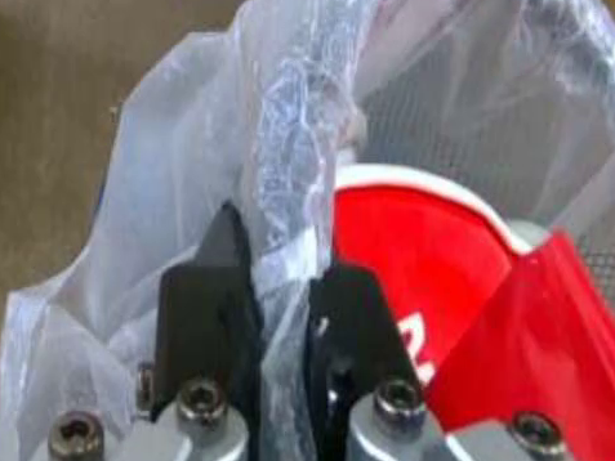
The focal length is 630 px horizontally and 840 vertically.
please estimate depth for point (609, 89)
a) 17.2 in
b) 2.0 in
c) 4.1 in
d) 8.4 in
d) 8.4 in
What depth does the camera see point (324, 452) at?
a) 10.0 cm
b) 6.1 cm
a) 10.0 cm
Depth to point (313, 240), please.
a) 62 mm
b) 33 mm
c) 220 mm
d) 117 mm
d) 117 mm
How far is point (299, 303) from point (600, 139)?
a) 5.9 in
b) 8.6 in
a) 5.9 in
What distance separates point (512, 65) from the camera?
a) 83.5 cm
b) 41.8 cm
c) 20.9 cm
c) 20.9 cm
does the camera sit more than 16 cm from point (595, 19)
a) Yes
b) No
a) Yes
